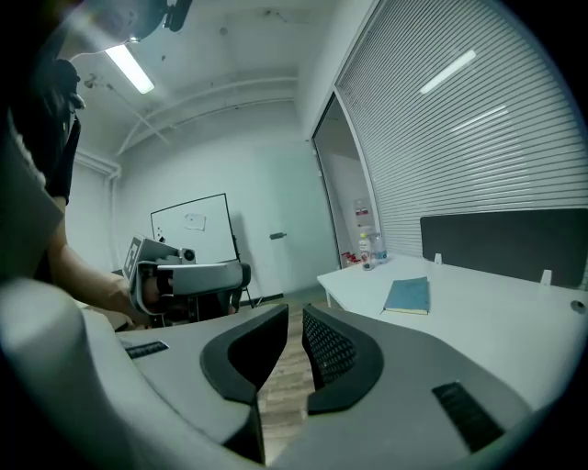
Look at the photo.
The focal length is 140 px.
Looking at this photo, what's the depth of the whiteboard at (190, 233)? 157 centimetres.
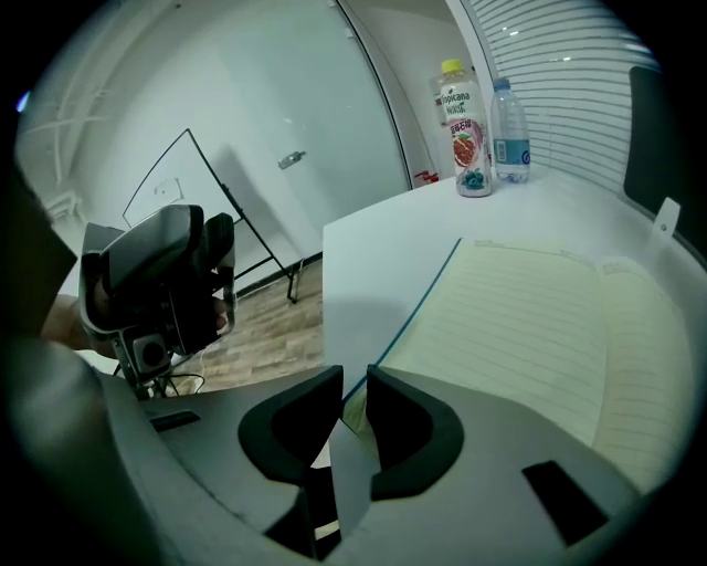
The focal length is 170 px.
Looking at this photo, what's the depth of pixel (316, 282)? 158 centimetres.
